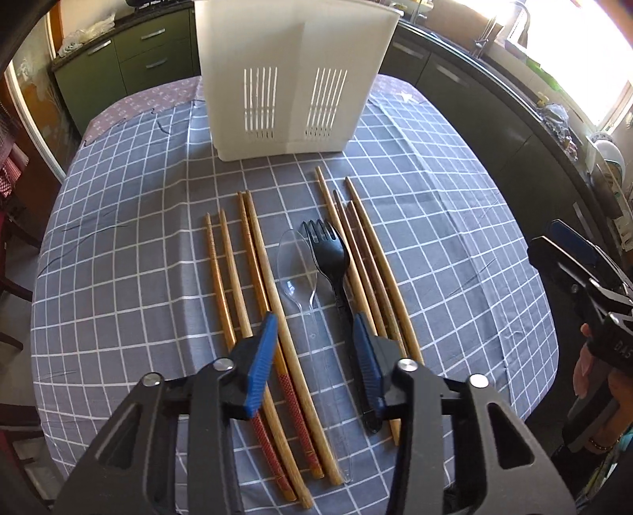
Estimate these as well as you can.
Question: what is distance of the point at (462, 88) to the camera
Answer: Somewhere near 503 mm.

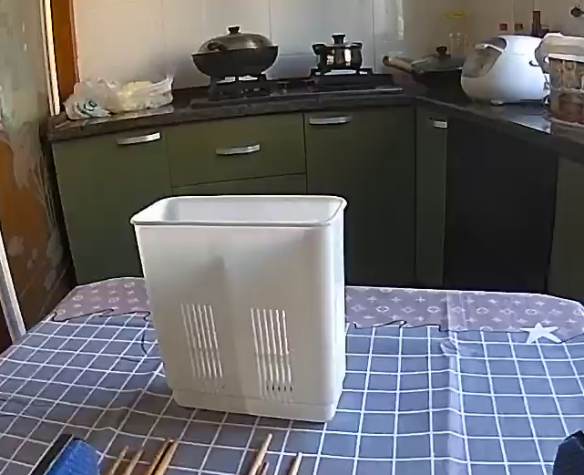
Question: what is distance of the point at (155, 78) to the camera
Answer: Somewhere near 2273 mm.

